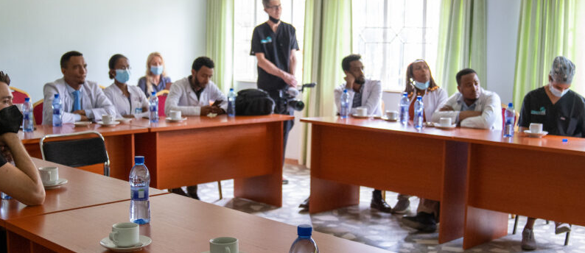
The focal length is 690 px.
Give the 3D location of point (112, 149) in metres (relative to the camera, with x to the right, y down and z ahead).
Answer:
(-1.23, 0.16, 4.72)

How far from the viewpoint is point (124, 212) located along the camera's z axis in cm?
247

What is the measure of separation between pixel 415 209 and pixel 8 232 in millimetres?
3858

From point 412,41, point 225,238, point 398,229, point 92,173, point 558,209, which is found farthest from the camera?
point 412,41

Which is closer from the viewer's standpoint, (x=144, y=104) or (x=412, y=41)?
(x=144, y=104)

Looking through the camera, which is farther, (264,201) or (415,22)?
(415,22)

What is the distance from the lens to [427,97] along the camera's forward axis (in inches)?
223

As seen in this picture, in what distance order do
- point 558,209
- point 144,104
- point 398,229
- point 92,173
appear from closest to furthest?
point 92,173, point 558,209, point 398,229, point 144,104

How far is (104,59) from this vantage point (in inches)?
300

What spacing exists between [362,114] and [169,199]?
10.3ft

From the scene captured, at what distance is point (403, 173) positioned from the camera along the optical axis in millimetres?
4917

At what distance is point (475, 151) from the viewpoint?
4.50 metres

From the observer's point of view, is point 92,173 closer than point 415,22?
Yes

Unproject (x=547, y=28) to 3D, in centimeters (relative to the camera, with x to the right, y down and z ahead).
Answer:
(213, -82, 576)

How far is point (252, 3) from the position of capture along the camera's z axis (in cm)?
834

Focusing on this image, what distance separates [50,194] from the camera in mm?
2769

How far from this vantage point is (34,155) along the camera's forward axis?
4254 millimetres

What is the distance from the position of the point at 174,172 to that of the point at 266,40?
212cm

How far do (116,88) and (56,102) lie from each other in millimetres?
806

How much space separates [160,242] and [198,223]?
9.4 inches

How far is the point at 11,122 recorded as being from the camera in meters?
2.60

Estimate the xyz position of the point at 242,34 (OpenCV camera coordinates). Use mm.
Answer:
(-610, -1136, 8494)

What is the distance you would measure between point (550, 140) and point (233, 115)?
2487 millimetres
